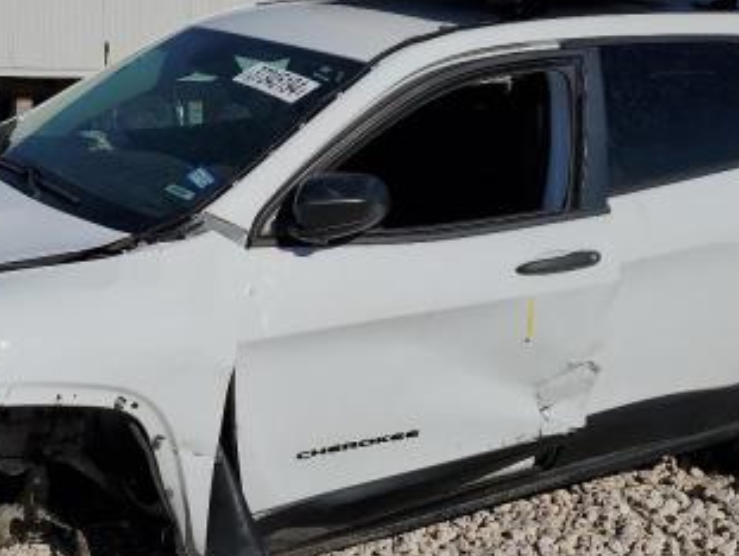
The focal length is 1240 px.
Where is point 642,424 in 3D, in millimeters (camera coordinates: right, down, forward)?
(831, 443, 3964)

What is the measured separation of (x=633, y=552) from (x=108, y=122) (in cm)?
215

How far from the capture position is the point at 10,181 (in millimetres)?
3649

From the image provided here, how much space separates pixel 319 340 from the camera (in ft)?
10.4

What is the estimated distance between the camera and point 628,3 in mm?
4268

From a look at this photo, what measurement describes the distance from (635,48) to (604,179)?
19.2 inches

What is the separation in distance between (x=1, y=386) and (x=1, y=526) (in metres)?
0.68

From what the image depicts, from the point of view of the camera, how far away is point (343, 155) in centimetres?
335

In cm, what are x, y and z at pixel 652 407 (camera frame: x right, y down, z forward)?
(86, 39, 396)

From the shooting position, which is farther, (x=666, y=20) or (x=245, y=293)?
(x=666, y=20)

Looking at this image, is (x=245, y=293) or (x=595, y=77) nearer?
(x=245, y=293)

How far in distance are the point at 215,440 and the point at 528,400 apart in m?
1.00

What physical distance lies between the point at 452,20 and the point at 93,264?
1.48 meters

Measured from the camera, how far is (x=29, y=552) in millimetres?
3606

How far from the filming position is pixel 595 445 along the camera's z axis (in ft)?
12.7

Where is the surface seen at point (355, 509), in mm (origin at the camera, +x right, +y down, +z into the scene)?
(-43, 621, 3404)

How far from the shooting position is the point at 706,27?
4.13 m

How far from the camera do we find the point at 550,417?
3.70 meters

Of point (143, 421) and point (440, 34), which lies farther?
point (440, 34)

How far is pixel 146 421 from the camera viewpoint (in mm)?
2991

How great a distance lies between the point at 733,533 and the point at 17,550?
7.39 ft
